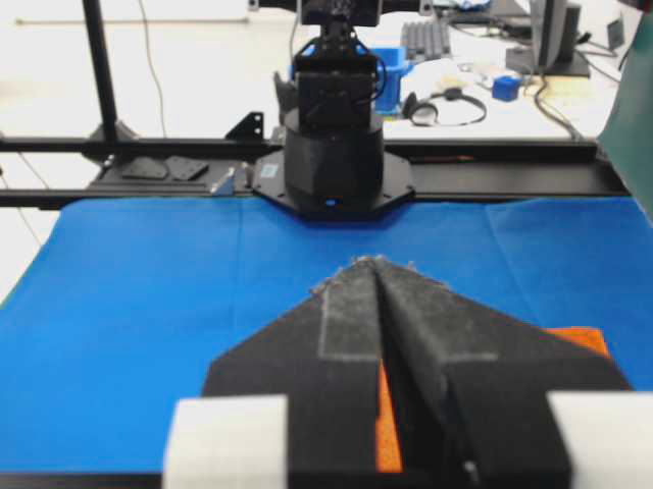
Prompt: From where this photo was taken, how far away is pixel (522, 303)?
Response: 63.0 cm

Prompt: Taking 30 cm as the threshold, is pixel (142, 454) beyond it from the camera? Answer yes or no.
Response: yes

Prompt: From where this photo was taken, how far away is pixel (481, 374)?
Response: 8.6 cm

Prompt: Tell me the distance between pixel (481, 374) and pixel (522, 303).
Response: 57.0 cm

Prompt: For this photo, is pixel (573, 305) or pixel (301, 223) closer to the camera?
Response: pixel (573, 305)

